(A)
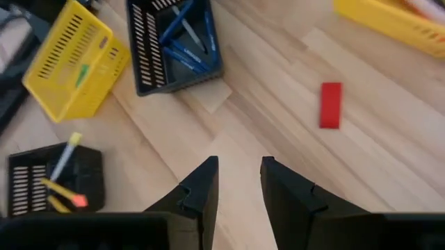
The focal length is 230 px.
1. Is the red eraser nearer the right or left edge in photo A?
right
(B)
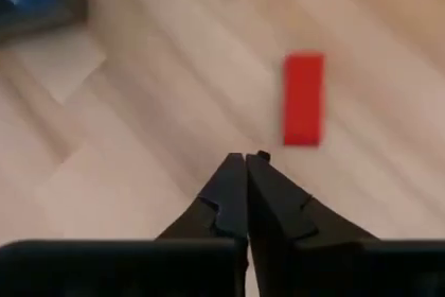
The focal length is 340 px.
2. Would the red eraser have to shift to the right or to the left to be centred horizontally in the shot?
left
